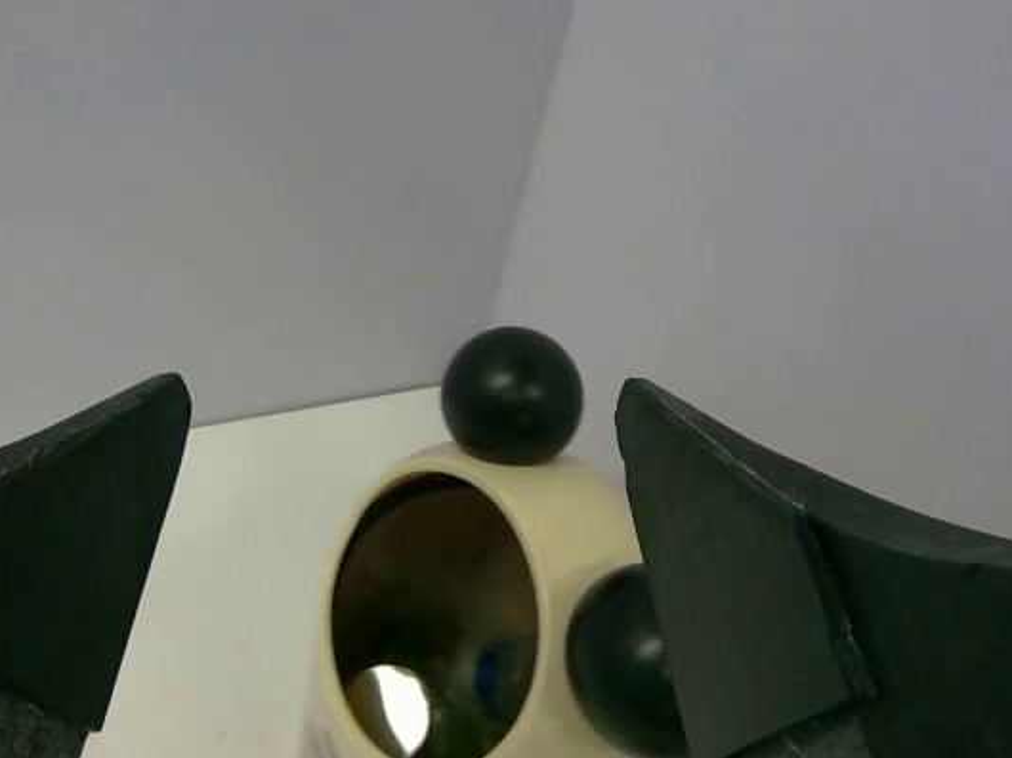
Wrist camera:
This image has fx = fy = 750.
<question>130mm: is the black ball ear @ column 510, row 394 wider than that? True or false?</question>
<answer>False.</answer>
